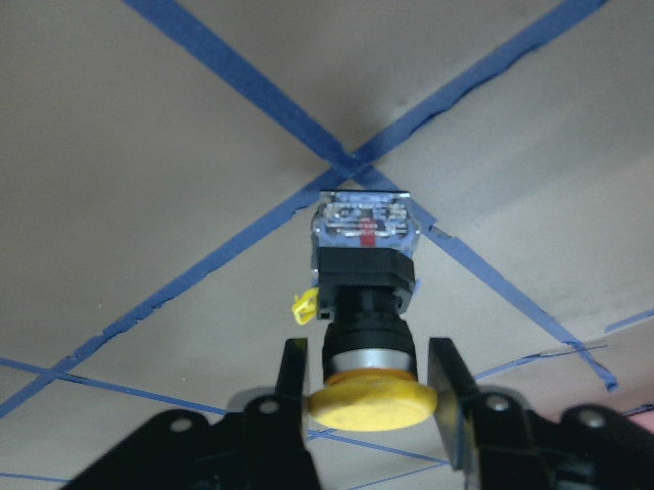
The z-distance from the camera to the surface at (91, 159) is 0.167 m.
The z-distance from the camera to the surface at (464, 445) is 0.113 m.
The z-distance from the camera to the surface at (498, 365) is 0.358 m.
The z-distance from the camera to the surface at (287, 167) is 0.179 m.
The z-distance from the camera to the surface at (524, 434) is 0.096 m.
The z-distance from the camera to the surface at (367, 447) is 0.504 m.
